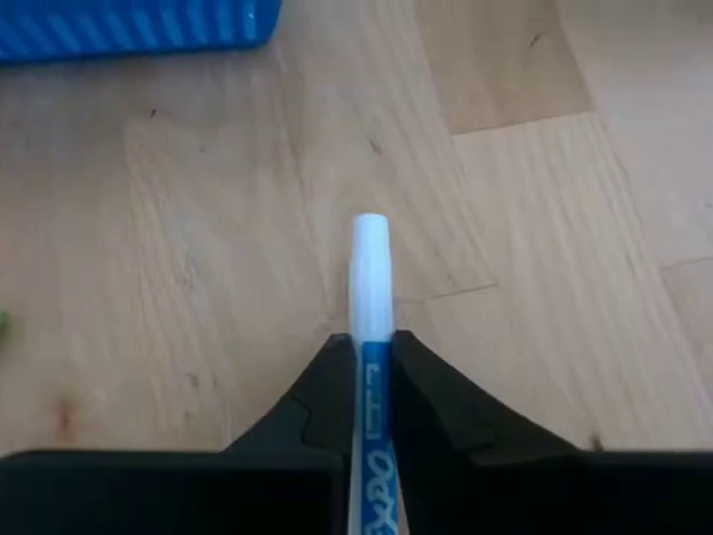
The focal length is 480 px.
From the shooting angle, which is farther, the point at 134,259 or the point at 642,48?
the point at 642,48

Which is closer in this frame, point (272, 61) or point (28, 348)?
point (28, 348)

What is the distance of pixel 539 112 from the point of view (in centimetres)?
14.6

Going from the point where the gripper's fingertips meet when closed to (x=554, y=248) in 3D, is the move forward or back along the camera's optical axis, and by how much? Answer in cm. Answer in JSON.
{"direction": "forward", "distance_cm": 2.4}

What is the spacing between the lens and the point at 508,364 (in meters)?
0.123

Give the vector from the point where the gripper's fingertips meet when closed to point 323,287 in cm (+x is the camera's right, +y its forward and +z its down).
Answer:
(-1.0, 1.3, -1.4)

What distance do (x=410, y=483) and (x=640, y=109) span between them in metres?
0.132

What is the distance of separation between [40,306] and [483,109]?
13.1cm

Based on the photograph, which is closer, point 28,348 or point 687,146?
point 28,348

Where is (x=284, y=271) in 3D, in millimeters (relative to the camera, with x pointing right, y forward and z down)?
(-19, 123, 1)

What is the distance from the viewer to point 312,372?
0.082m

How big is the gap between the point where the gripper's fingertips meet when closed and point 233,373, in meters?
0.032

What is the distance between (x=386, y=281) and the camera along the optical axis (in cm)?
12.0

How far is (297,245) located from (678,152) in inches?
4.51

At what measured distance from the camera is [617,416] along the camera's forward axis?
0.406 feet

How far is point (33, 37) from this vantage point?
118 millimetres

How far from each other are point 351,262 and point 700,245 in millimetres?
97

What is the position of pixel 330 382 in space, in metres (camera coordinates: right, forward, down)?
(-0.004, 0.078, 0.019)

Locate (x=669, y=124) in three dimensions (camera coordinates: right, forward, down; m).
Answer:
(0.092, 0.151, -0.043)

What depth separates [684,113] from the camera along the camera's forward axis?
6.00 inches

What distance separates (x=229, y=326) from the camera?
0.384ft

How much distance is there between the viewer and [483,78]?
14.7cm

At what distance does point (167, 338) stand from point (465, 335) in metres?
0.074

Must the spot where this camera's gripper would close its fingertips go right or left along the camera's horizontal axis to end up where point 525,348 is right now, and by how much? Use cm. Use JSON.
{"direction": "right", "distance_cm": 4.1}

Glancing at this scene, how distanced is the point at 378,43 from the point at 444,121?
3.2cm
